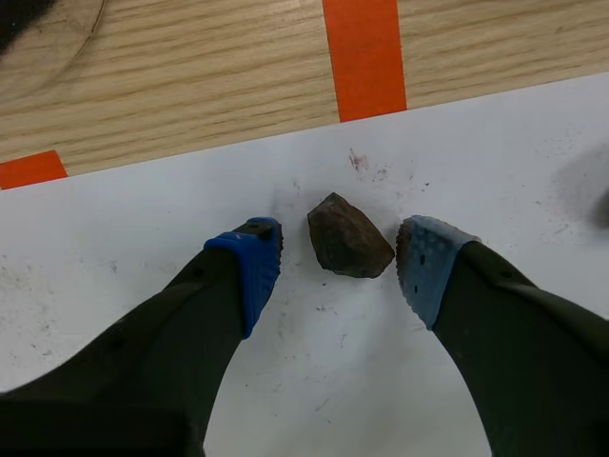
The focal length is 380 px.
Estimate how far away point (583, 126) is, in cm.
11.2
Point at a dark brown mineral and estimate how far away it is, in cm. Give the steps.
Location: (348, 237)
Endpoints: (315, 208), (375, 277)
Size in pixels = √((375 − 315)² + (277 − 208)²) = 91 px
Real size ≈ 2.7 cm
Depth = focal length × real size / size in pixels = 380 × 2.7 / 91 = 11.3 cm
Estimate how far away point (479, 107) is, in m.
0.108
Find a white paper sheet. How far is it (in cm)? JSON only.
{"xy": [494, 152], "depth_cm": 11.3}
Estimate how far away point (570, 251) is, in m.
0.124
